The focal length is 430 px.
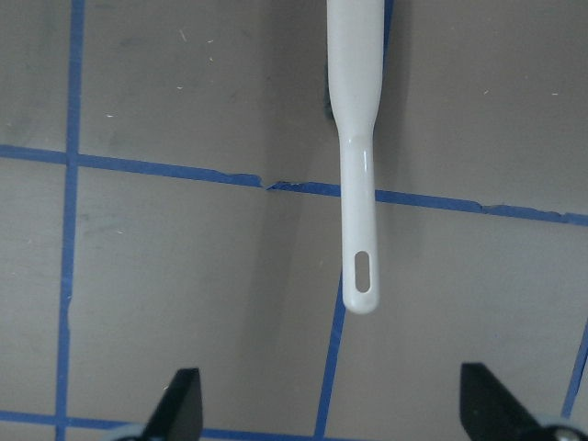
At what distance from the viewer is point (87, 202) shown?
1.158 feet

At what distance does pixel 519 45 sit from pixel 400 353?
28.3 cm

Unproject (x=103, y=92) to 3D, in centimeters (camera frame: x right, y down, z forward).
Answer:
(-15.2, -10.3, 33.8)

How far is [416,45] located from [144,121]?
0.746ft

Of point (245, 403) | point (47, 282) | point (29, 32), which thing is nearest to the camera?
point (29, 32)

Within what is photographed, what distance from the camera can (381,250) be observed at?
374 mm

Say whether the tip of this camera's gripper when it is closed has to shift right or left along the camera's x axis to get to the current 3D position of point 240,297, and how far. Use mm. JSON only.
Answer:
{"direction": "left", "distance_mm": 61}

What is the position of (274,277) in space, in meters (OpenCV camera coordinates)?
(-0.018, 0.048, 0.374)

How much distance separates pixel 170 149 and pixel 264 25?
0.405 ft

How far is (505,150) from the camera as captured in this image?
363 millimetres

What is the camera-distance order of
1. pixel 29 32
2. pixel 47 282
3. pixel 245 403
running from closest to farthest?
pixel 29 32, pixel 47 282, pixel 245 403

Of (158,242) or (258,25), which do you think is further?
(158,242)

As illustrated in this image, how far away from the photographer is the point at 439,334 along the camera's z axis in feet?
1.29

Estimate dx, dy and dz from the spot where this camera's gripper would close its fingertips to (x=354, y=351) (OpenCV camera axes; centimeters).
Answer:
(4.2, 6.1, 23.1)

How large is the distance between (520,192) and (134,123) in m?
0.33

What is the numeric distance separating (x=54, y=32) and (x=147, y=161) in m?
0.12

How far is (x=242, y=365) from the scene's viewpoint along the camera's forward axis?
38.8cm

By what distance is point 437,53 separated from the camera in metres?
0.34

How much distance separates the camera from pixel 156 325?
376 millimetres

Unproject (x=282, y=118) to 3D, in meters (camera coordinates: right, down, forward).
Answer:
(-0.010, -0.084, 0.349)

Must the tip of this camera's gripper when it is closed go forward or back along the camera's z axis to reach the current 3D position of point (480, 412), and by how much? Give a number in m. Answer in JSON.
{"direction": "back", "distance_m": 0.031}

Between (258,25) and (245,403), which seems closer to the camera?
(258,25)

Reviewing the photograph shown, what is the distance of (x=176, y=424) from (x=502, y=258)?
344 millimetres

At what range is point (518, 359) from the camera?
1.317ft

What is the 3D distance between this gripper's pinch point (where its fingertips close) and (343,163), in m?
0.17

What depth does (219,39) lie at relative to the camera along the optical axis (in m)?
0.34

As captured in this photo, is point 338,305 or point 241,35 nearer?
point 241,35
